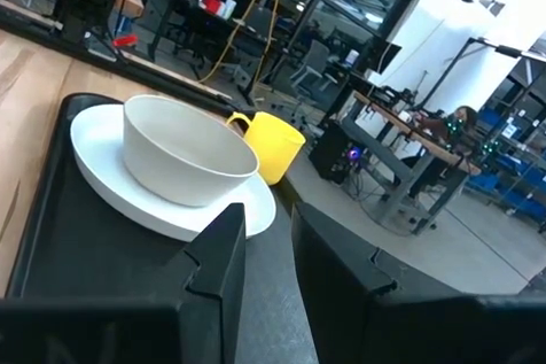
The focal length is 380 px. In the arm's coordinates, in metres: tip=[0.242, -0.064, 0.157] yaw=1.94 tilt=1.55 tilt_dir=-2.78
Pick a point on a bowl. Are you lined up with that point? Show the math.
Bowl: at (201, 154)
Spot straight below the gripper: below the image
Error right in the image ≈ -0.001 m
Error up in the image ≈ 0.376 m
Image right, in the arm's axes = (cos(yaw), sin(yaw)) = (cos(1.94), sin(1.94)) = (-0.361, 0.933)
Image up, in the arm's axes = (-sin(yaw), cos(yaw)) = (-0.933, -0.361)
Move = error right * image right + error up * image up = -0.001 * (-0.361, 0.933) + 0.376 * (-0.933, -0.361) = (-0.350, -0.137) m
New position = tip + move = (0.242, -0.064) + (-0.350, -0.137) = (-0.108, -0.201) m
Distance to move = sqrt((-0.350)^2 + (-0.137)^2) = 0.376 m
Lined up (within 0.02 m)? 0.376 >= 0.02, so no
